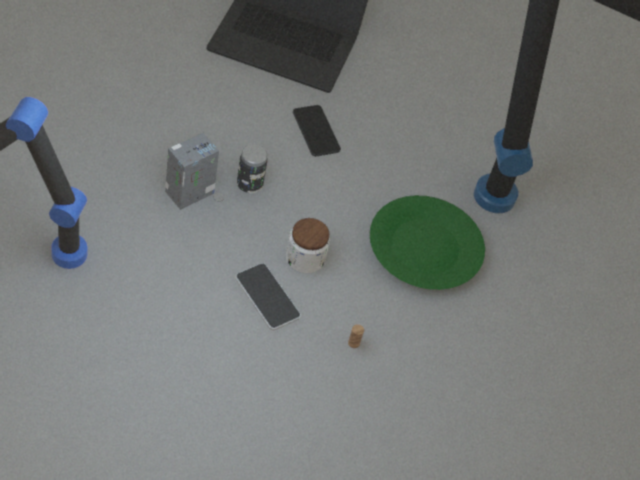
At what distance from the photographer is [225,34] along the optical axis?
301.1 centimetres

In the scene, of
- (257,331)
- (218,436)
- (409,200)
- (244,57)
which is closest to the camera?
(218,436)

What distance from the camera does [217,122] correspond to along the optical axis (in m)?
2.843

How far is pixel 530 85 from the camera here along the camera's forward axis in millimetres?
2487

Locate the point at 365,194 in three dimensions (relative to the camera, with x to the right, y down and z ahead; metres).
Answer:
(0.105, -0.105, 2.775)

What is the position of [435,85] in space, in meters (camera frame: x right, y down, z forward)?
(0.292, -0.391, 3.028)

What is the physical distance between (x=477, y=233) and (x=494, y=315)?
0.691 ft

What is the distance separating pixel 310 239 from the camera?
2549 mm

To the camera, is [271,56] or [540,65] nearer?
[540,65]

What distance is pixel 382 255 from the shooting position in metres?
2.652

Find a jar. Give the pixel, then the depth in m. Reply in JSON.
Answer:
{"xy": [252, 168], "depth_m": 2.653}

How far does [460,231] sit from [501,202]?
0.414 feet

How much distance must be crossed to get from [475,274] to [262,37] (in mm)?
851

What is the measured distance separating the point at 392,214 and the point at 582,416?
24.38 inches

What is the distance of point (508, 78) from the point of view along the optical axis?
10.117 ft

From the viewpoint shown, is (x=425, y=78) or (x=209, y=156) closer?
(x=209, y=156)

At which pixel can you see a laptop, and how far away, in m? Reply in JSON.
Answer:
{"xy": [291, 37], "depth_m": 3.038}

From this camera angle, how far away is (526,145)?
8.700 ft

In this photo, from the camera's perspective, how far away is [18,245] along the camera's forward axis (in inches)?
100.24
